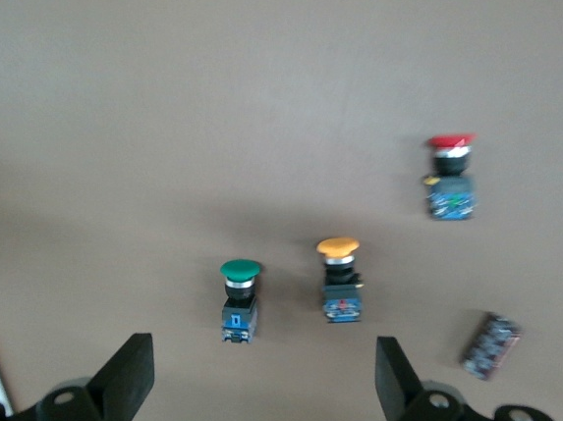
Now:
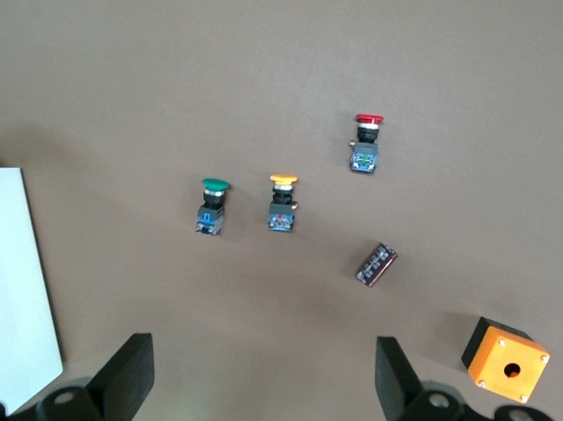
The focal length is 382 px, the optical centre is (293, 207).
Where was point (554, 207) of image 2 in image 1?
out of view
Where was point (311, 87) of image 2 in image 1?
[356, 110]
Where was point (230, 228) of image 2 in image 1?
[269, 323]
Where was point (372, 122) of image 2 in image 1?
[457, 146]
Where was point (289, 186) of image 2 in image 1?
[348, 258]
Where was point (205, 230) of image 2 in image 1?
[237, 337]
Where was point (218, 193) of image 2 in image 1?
[246, 284]
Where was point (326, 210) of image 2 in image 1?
[404, 278]
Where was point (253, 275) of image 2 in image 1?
[311, 383]
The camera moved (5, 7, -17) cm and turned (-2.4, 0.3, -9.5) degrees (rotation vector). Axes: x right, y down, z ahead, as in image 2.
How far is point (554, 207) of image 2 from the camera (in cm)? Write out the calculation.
In image 1: out of view, so can't triangulate
Depth by eye ≈ 52.9 cm
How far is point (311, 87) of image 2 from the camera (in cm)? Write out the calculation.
In image 1: (356, 110)
Lens distortion: small
Corrected for the turn = (356, 110) rotated by (2.4, -0.3, 9.5) degrees = (371, 105)
Shift in x = 371 - 311 = 60 px
Pixels from centre = 371 - 293 = 78 px
Depth = (focal length * move right - pixels from centre * move ahead) / shift = (382 * 5 - 78 * (-17)) / 60 = (1910 - (-1326)) / 60 = 3236 / 60 = 53.9 cm
